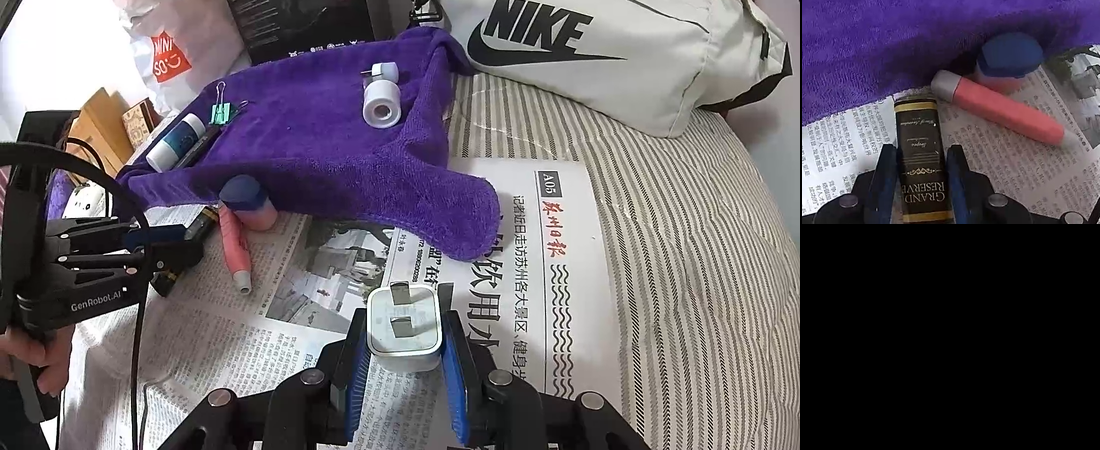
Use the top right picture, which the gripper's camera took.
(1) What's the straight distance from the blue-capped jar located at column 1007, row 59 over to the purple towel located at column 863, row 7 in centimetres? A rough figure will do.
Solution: 11cm.
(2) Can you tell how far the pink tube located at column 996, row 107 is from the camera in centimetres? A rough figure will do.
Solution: 13cm.
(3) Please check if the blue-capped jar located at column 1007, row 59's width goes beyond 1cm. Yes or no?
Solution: Yes.
